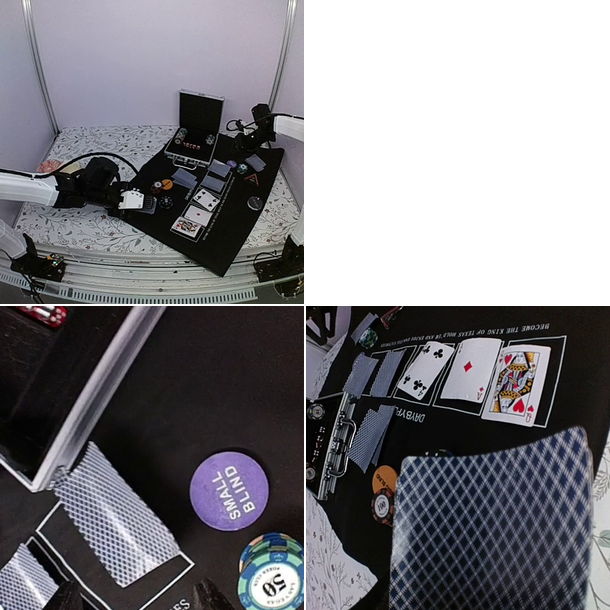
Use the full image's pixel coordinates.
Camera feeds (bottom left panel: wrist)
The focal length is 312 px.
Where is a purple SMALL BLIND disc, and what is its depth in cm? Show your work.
Pixel: (229, 491)
Edge pixels: (200, 519), (256, 463)
Apparent size = sqrt((256 - 200)^2 + (519 - 463)^2) = 79 px
True size: about 4.7 cm
Depth = focal length * true size / apparent size = 312 * 4.7 / 79 = 18.6 cm
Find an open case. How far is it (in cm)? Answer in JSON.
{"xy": [21, 354], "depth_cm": 22.6}
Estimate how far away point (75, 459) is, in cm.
21.0
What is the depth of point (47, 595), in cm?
20.8
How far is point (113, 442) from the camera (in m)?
0.202
